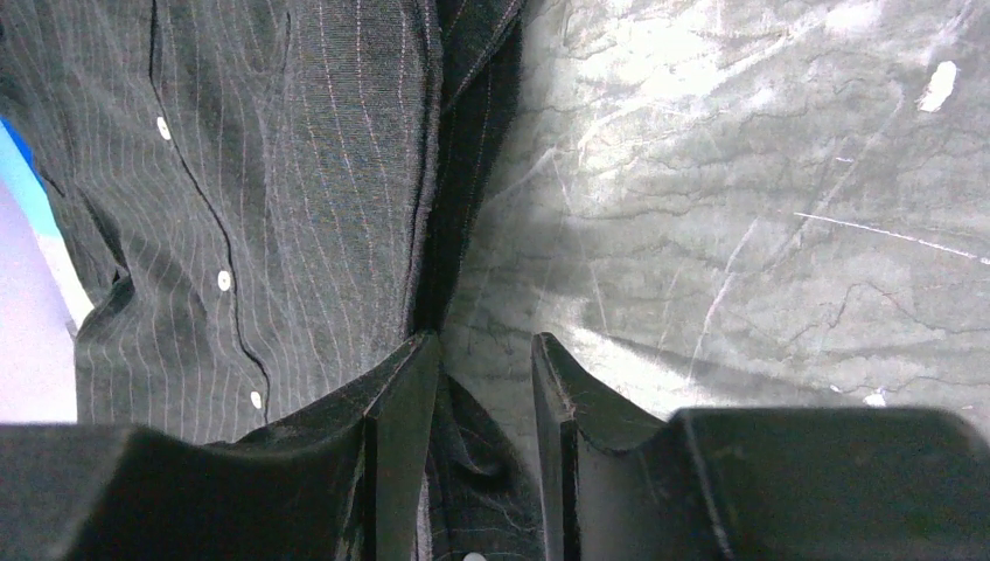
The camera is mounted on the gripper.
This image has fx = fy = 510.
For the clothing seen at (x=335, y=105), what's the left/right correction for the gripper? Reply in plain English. The left-right offset of the clothing seen at (x=335, y=105) with respect to the end effector is 4.1 centimeters left.
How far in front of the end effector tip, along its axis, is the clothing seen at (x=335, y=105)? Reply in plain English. The axial distance from the jaws to the clothing seen at (x=335, y=105) is 4.5 centimeters.
